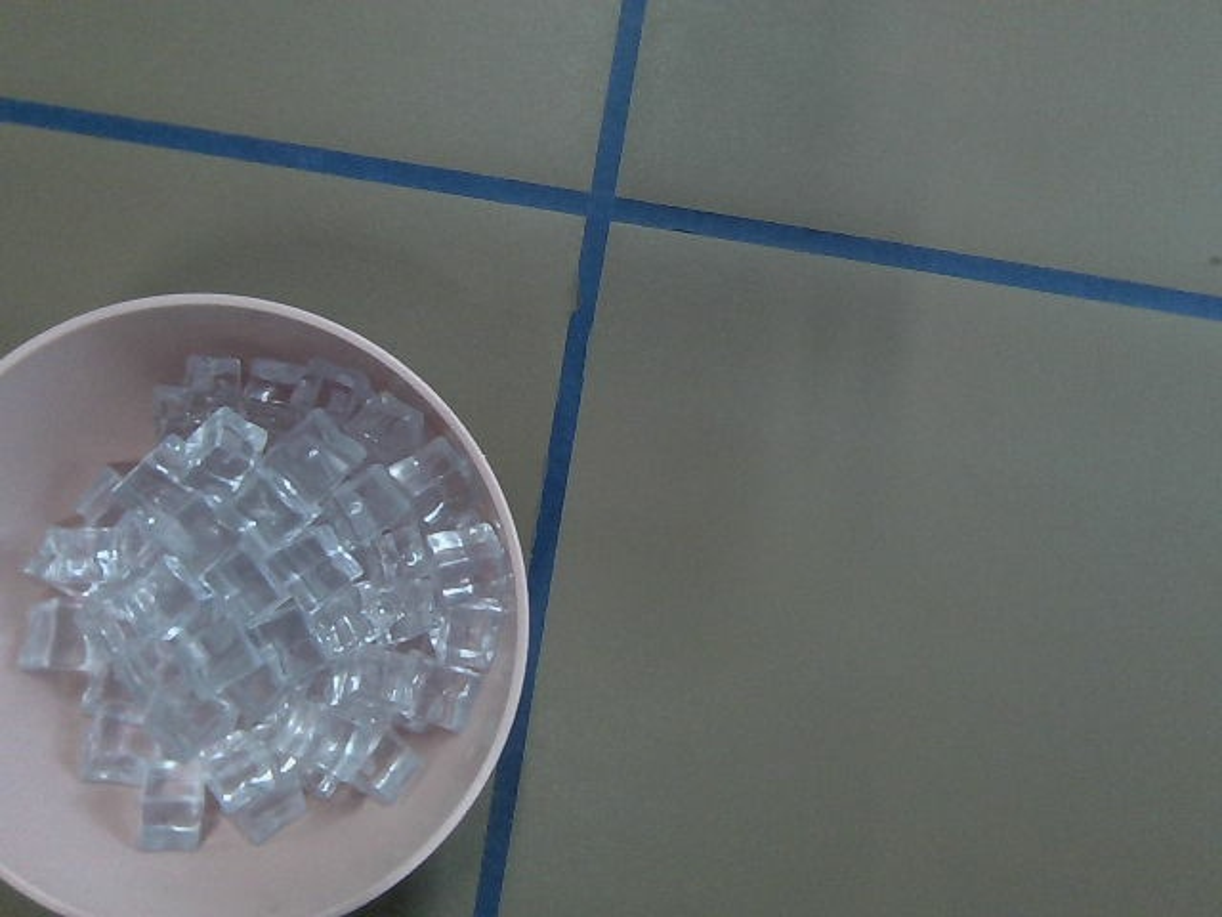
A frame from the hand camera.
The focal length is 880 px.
### Along whichever side is longest, how long is the ice @ [172, 801]?
Options: 6.2 cm | 3.0 cm
3.0 cm

### How far is it from the ice @ [172, 801] over to the bowl @ [79, 383]?
Options: 53.1 cm | 28.2 cm | 15.0 cm
15.0 cm

### How much jaw opening does the ice @ [172, 801] require?
Options: 3.8 cm | 2.1 cm
2.1 cm

